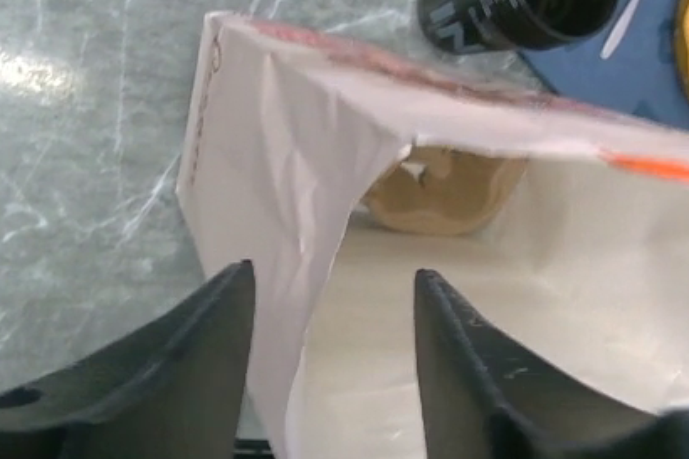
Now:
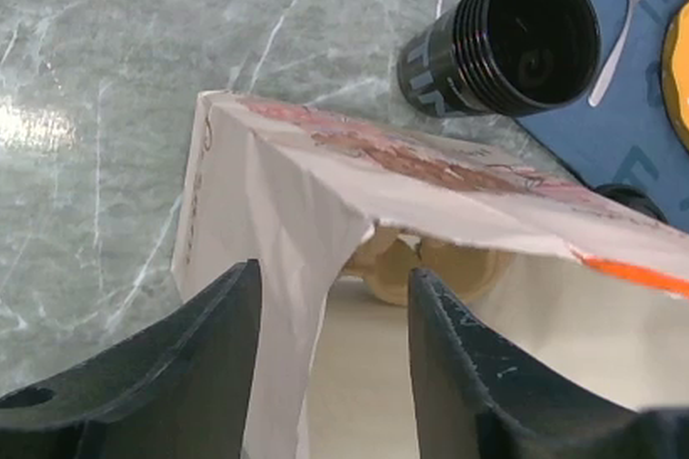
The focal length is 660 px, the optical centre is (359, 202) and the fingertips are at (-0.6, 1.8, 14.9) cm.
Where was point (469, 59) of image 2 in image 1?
out of view
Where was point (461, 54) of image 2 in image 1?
out of view
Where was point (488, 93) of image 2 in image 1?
[509, 23]
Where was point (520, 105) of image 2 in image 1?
[540, 36]
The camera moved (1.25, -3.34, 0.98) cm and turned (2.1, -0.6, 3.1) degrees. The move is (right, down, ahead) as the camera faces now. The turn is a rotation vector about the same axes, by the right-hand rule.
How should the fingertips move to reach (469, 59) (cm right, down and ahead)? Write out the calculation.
In image 1: out of view, so can't triangulate
Estimated depth ~ 38.2 cm
Right of the camera = (x - centre x) * depth / focal length = (469 - 359) * 38.2 / 660 = 6.4 cm
Down from the camera = (y - centre y) * depth / focal length = (59 - 202) * 38.2 / 660 = -8.3 cm
Offset = (right, down, depth) - fingertips = (6.4, -8.3, 38.2) - (-0.6, 1.8, 14.9) = (7.0, -10.1, 23.3) cm
Between the fingers? no
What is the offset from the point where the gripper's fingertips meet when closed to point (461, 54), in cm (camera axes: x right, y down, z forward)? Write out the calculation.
In image 1: out of view, so can't triangulate
Estimated depth ~ 38.7 cm
Right of the camera = (x - centre x) * depth / focal length = (461 - 359) * 38.7 / 660 = 6.0 cm
Down from the camera = (y - centre y) * depth / focal length = (54 - 202) * 38.7 / 660 = -8.7 cm
Offset = (right, down, depth) - fingertips = (6.0, -8.7, 38.7) - (-0.6, 1.8, 14.9) = (6.6, -10.5, 23.8) cm
Between the fingers? no
